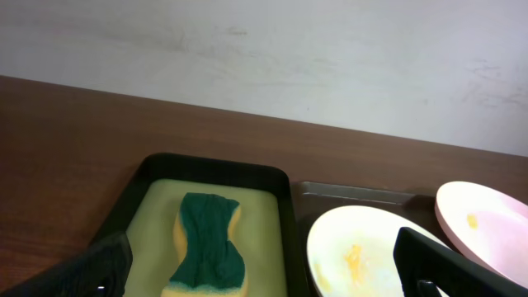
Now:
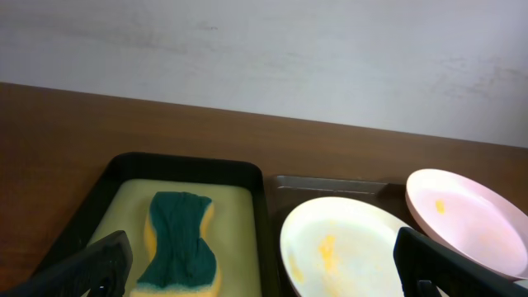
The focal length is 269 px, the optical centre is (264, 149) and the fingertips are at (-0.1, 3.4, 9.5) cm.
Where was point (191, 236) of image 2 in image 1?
[220, 238]
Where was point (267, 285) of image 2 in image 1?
[294, 291]
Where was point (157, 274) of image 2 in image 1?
[188, 274]
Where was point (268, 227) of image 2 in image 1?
[295, 233]
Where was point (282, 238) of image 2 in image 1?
[309, 246]
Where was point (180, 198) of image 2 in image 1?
[208, 200]
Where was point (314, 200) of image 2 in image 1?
[340, 208]
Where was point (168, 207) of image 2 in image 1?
[197, 208]
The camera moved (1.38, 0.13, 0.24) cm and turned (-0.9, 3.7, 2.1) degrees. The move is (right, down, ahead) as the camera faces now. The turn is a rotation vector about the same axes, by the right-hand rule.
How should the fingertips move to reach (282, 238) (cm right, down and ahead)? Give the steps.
In image 1: (309, 246)
Lens distortion: small
Corrected for the turn = (309, 246) rotated by (0.9, -3.7, -2.1) degrees = (295, 239)
Parallax in x = 295 - 282 = 13 px
Pixels from centre = 295 - 264 = 31 px
Depth = (focal length · move right - pixels from centre · move ahead) / parallax = (269 · 1.38 - 31 · 0.24) / 13 = (371.22 - 7.44) / 13 = 363.78 / 13 = 28.0 cm
Right of the camera = (x - centre x) · depth / focal length = (282 - 264) · 28.0 / 269 = 1.9 cm
Down from the camera = (y - centre y) · depth / focal length = (238 - 149) · 28.0 / 269 = 9.3 cm
Offset = (right, down, depth) - fingertips = (1.9, 9.3, 28.0) - (-0.1, 3.4, 9.5) = (2.0, 5.9, 18.5) cm
Between the fingers? no
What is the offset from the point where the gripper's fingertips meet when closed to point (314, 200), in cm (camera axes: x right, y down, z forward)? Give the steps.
In image 1: (340, 208)
Lens distortion: small
Corrected for the turn = (340, 208) rotated by (0.9, -3.7, -2.1) degrees = (323, 200)
Parallax in x = 323 - 314 = 9 px, too small to triangulate
Depth ≈ 35.0 cm
Right of the camera ≈ 6.5 cm
Down from the camera ≈ 6.8 cm
Offset = (right, down, depth) - fingertips = (6.5, 6.8, 35.0) - (-0.1, 3.4, 9.5) = (6.6, 3.4, 25.5) cm
Between the fingers? no
